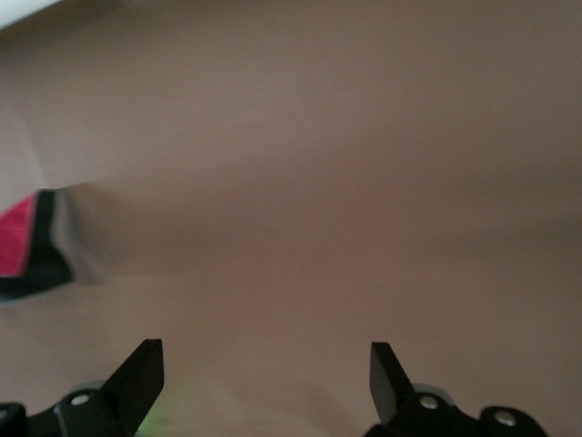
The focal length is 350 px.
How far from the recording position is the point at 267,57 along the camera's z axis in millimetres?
554

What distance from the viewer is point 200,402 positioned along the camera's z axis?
0.818 m

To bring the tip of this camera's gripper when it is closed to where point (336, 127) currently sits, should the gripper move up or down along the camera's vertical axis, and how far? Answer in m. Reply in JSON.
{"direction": "up", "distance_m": 0.206}

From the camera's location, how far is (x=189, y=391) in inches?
32.19

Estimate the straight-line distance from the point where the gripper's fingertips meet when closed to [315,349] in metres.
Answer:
0.552

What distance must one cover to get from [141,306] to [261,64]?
580mm

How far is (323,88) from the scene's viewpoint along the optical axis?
1.779ft

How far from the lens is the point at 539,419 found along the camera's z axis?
0.583 m

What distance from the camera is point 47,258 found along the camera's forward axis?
0.771 m

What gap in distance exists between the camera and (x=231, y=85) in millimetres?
585

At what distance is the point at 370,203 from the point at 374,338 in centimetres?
25.0

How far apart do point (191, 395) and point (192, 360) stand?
101mm

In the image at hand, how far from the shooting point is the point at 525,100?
1.535 ft

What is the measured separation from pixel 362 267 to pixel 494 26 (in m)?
0.392

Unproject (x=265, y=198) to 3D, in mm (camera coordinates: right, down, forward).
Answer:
(-48, -39, 623)

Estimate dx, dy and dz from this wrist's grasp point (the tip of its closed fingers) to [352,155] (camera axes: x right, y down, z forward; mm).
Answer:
(104, -162, 394)

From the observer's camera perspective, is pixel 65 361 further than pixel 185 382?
Yes

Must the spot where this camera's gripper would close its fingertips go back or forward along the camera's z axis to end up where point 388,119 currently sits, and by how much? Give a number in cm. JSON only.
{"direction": "forward", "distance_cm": 36.2}

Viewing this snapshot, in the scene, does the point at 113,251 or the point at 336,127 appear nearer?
the point at 336,127

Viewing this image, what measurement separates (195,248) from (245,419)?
41.2 cm

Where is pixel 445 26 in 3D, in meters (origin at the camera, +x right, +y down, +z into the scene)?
(0.205, -0.261, 0.472)

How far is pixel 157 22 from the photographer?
593 mm

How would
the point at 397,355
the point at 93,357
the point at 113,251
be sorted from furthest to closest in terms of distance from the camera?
1. the point at 93,357
2. the point at 113,251
3. the point at 397,355

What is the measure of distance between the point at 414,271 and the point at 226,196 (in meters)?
0.352

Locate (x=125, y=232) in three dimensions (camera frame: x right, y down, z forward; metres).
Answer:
(-0.360, 0.027, 0.748)

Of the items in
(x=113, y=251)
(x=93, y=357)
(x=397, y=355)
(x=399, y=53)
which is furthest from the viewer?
(x=93, y=357)

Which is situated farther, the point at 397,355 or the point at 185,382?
the point at 185,382
